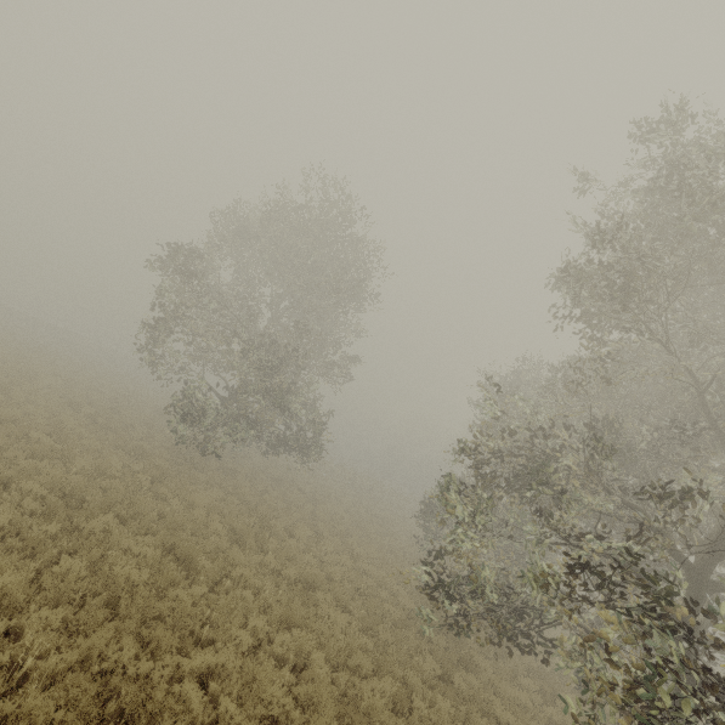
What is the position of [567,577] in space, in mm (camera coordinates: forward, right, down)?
(6847, 3621, 3800)

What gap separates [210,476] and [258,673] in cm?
1231

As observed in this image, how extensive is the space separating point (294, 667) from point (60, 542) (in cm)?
553

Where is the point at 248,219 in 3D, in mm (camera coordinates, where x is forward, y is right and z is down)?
(23584, -6938, -8677)

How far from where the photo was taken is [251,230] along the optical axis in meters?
23.2

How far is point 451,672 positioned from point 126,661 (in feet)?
26.3

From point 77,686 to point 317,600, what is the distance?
674cm

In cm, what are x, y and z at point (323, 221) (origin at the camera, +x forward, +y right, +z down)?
(1941, -196, -703)

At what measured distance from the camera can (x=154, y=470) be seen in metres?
14.5

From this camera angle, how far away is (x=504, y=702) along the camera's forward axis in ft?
31.6

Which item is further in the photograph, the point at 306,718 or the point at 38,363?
the point at 38,363

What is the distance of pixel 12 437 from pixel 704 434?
20.3m

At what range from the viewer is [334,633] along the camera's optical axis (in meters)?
9.80

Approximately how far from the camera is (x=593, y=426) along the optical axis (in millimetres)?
9845

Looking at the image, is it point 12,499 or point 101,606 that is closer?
point 101,606

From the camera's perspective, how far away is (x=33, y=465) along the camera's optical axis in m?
10.3

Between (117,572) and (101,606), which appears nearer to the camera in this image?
(101,606)

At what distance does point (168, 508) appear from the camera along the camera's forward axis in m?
12.1

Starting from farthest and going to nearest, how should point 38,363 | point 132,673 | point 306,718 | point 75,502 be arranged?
point 38,363, point 75,502, point 306,718, point 132,673

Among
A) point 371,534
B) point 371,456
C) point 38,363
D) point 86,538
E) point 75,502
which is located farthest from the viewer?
point 371,456

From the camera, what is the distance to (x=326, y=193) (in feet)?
68.5
